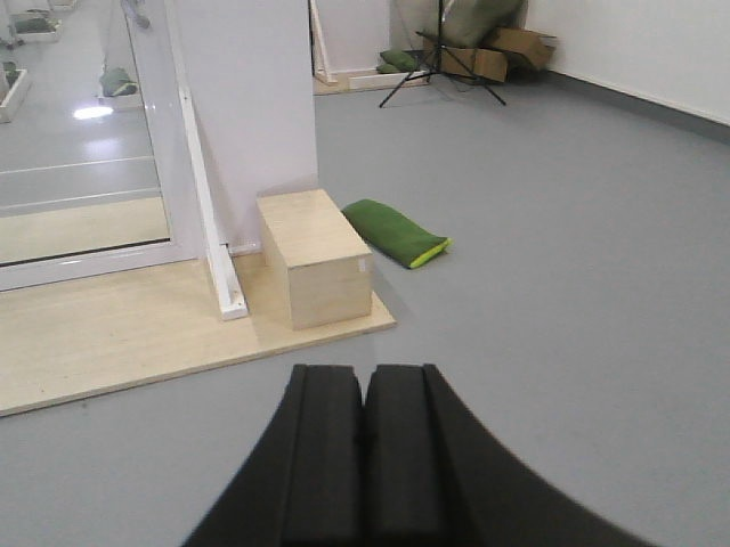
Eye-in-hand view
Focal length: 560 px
Input: Taking the spot at pixel (411, 373) as the reference, how far behind it is the spot at pixel (468, 276) in depth, in centimeters?
Output: 173 cm.
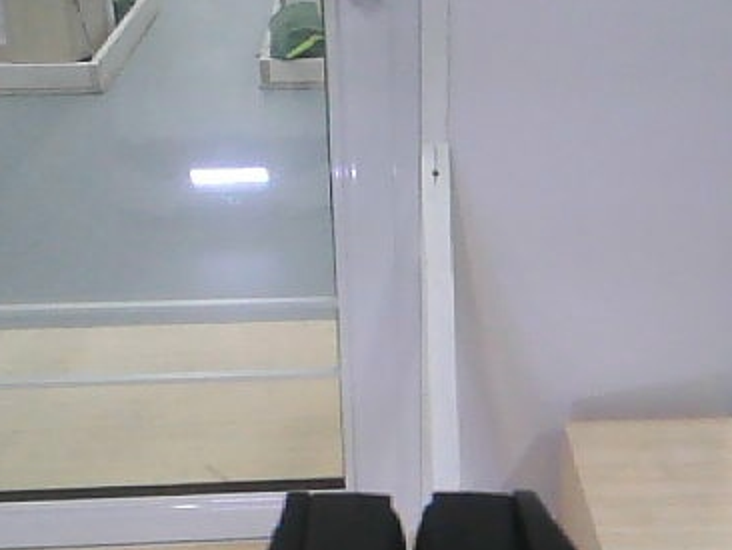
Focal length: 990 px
Input: Taking the spot at pixel (17, 63) as the reference, how far behind it is the spot at pixel (81, 527) in depth, in centimeters?
Output: 21 cm.
